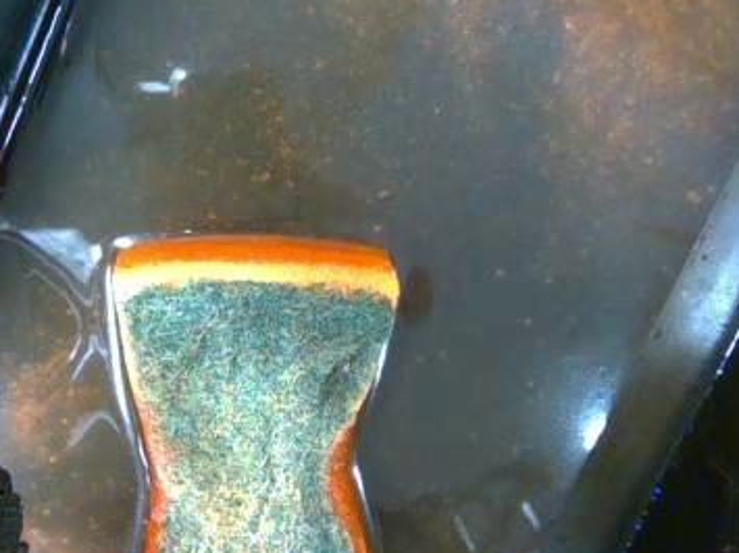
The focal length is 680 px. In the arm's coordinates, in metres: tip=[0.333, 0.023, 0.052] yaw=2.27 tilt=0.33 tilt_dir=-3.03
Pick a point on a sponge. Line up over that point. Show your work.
Sponge: at (255, 312)
Going straight down, the gripper lands at: (311, 402)
Offset right in the image ≈ -0.011 m
Offset up in the image ≈ 0.018 m
Image right, in the arm's axes = (cos(yaw), sin(yaw)) = (cos(2.27), sin(2.27)) = (-0.644, 0.765)
Image up, in the arm's axes = (-sin(yaw), cos(yaw)) = (-0.765, -0.644)
Move = offset right × image right + offset up × image up = -0.011 × (-0.644, 0.765) + 0.018 × (-0.765, -0.644) = (-0.007, -0.020) m
Goal = tip + move = (0.333, 0.023) + (-0.007, -0.020) = (0.326, 0.003) m
Distance to move = √((-0.007)² + (-0.020)²) = 0.021 m
Lined up to begin with (within 0.02 m)? 0.021 ≥ 0.02, so no
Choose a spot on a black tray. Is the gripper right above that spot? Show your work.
Black tray: at (519, 80)
Going straight down, the gripper lands at: (311, 402)
Offset right in the image ≈ 0.049 m
Offset up in the image ≈ 0.063 m
Image right, in the arm's axes = (cos(yaw), sin(yaw)) = (cos(2.27), sin(2.27)) = (-0.644, 0.765)
Image up, in the arm's axes = (-sin(yaw), cos(yaw)) = (-0.765, -0.644)
Move = offset right × image right + offset up × image up = 0.049 × (-0.644, 0.765) + 0.063 × (-0.765, -0.644) = (-0.080, -0.003) m
Goal = tip + move = (0.333, 0.023) + (-0.080, -0.003) = (0.253, 0.020) m
Distance to move = √((-0.080)² + (-0.003)²) = 0.080 m
Lined up (within 0.02 m)? 0.080 ≥ 0.02, so no
